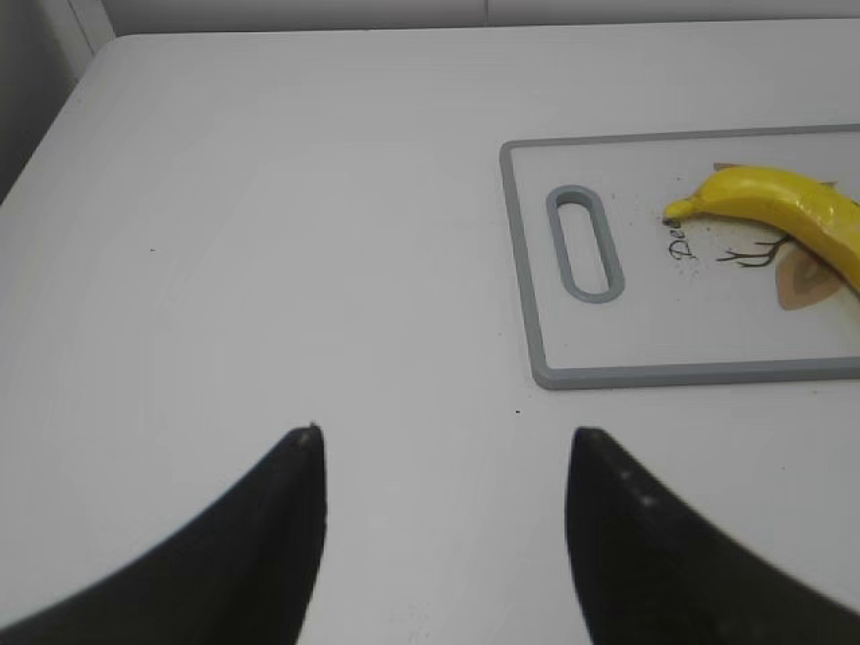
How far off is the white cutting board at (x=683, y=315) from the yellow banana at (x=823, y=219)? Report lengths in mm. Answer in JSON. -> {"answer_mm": 111}
